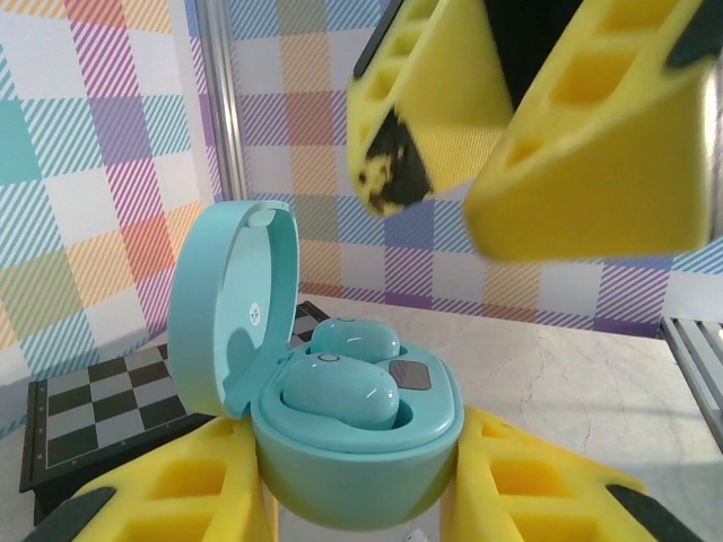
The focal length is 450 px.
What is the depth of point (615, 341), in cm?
60.8
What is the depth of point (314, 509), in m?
0.07
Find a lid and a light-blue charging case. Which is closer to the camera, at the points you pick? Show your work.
Lid: at (234, 288), depth ≈ 9.0 cm
Light-blue charging case: at (345, 477), depth ≈ 6.6 cm
Comparison: 6.6 < 9.0
Answer: light-blue charging case
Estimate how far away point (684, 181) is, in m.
0.06
